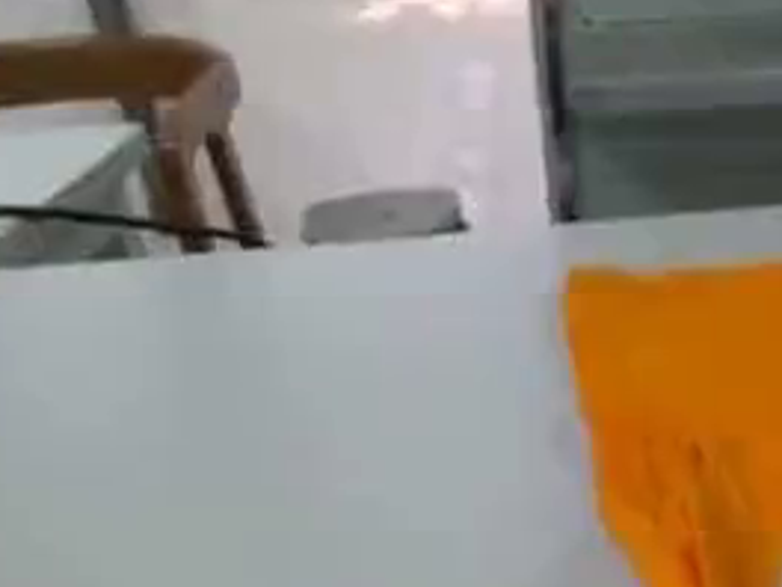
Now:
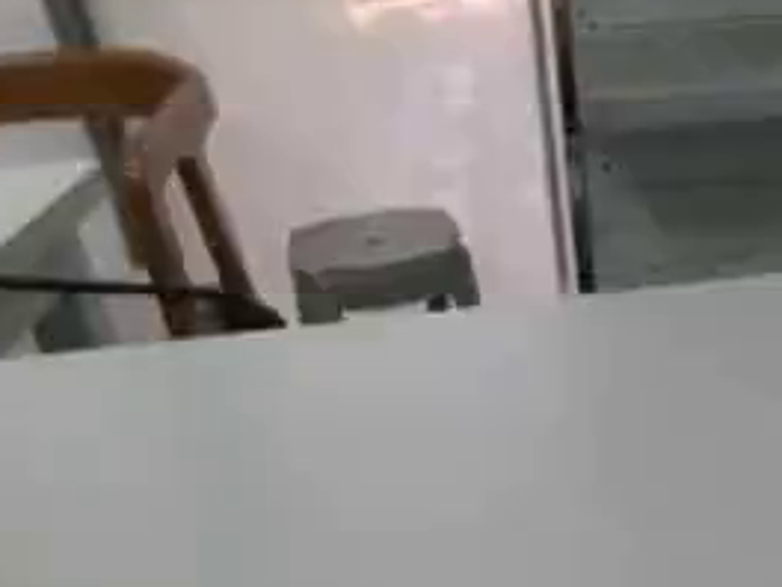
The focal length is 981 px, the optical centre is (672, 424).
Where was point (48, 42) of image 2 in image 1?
[85, 28]
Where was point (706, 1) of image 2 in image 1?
[695, 2]
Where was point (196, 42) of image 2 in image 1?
[222, 32]
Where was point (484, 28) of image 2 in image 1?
[500, 24]
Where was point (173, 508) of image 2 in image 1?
[218, 356]
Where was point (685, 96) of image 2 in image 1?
[667, 86]
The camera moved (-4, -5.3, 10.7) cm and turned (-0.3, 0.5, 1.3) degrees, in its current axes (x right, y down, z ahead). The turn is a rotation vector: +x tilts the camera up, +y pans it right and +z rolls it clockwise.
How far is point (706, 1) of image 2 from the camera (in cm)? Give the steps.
In image 1: (695, 2)
Lens distortion: small
With the camera's turn undone = (695, 2) rotated by (0.3, -0.5, -1.3) degrees = (677, -4)
Disparity in x = 677 - 706 = -29 px
Pixels from centre = 677 - 672 = 5 px
Depth = (focal length * move right - pixels from centre * move ahead) / disparity = (981 * (-4) - 5 * 10.7) / (-29) = (-3924 - 53.5) / (-29) = -3977.5 / (-29) = 137.2 cm
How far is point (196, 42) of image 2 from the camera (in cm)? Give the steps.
In image 1: (222, 32)
Lens distortion: small
With the camera's turn undone = (222, 32) rotated by (0.3, -0.5, -1.3) degrees = (202, 35)
Disparity in y = 35 - 42 = -7 px, too small to triangulate
Depth: about 151.1 cm
